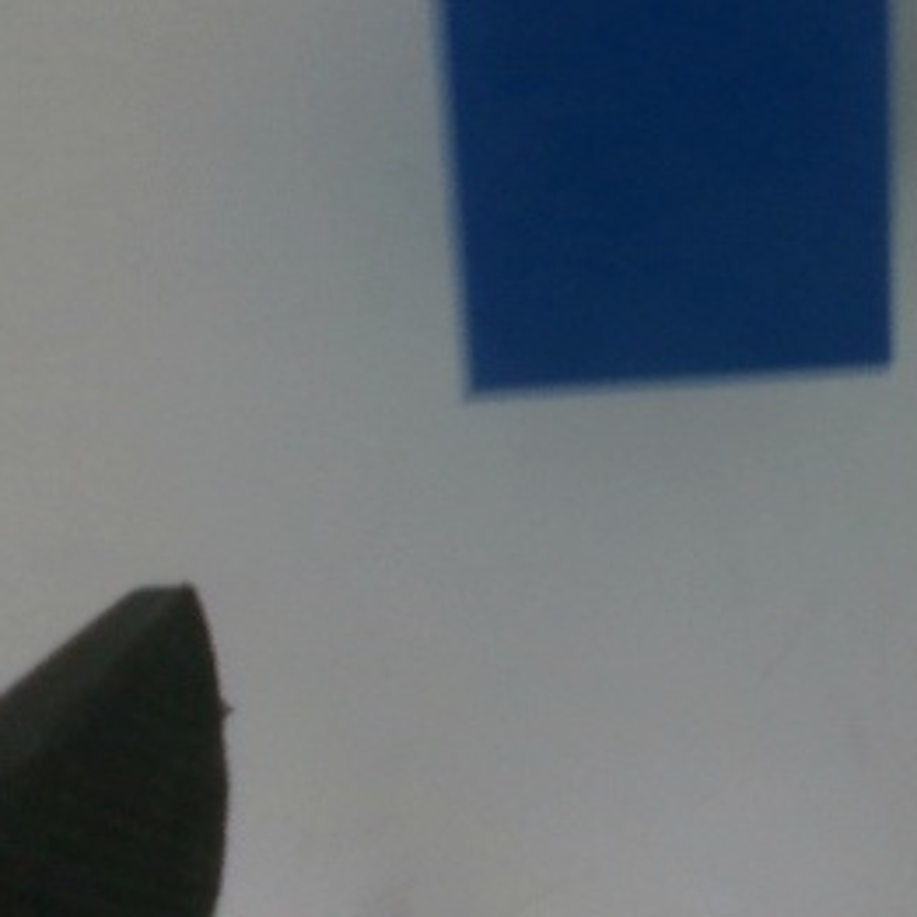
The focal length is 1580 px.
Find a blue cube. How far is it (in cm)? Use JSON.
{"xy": [670, 54], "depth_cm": 17.3}
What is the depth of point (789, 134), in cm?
17.5
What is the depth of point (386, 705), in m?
0.248
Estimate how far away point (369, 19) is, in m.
0.223
